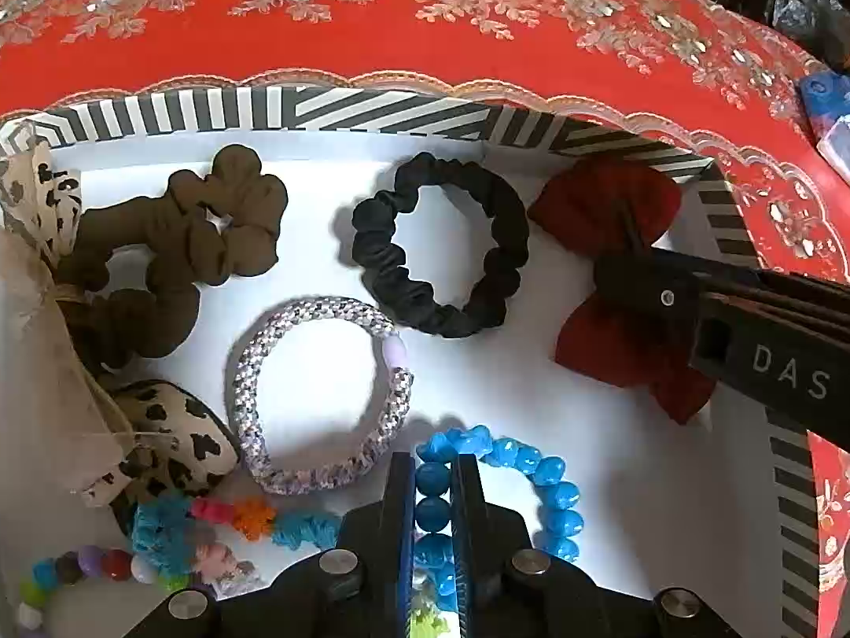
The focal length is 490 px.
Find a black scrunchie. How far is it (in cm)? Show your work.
Location: (410, 300)
Edges: (352, 218), (519, 268)
Size in the image = sqrt((519 - 352)^2 + (268 - 218)^2) = 174 px
Real size: about 5.9 cm
Depth = focal length * real size / size in the image = 490 * 5.9 / 174 = 16.6 cm
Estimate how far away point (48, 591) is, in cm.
10.0
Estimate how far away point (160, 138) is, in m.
0.141
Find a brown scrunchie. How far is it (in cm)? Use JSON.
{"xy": [122, 325], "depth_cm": 12.0}
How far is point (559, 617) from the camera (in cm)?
6.2
